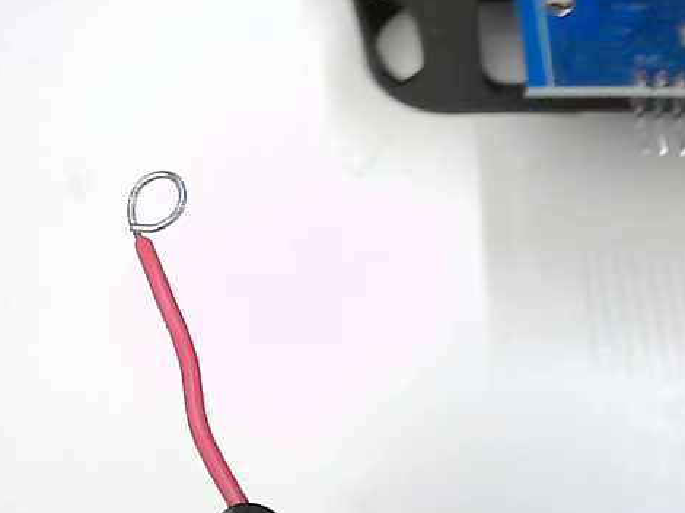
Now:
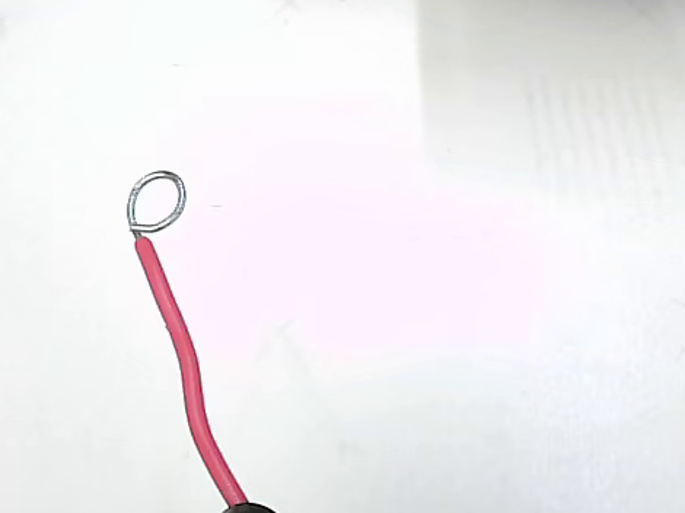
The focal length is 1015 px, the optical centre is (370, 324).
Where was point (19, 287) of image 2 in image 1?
[109, 459]
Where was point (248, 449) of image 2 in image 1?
out of view
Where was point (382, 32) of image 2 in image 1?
[438, 198]
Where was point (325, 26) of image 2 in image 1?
[383, 192]
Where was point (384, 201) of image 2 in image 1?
[442, 378]
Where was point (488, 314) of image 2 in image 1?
[538, 486]
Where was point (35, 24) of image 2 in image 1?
[102, 183]
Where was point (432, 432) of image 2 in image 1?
out of view
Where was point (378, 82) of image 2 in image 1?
[435, 252]
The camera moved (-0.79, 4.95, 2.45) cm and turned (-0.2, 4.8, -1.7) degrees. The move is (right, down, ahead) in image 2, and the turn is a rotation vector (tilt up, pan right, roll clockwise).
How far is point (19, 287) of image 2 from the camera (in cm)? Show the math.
In image 1: (109, 459)
Lens distortion: too large to triangulate
Estimated depth: about 27.6 cm
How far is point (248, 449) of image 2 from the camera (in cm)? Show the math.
In image 1: out of view, so can't triangulate
Estimated depth: about 25.1 cm
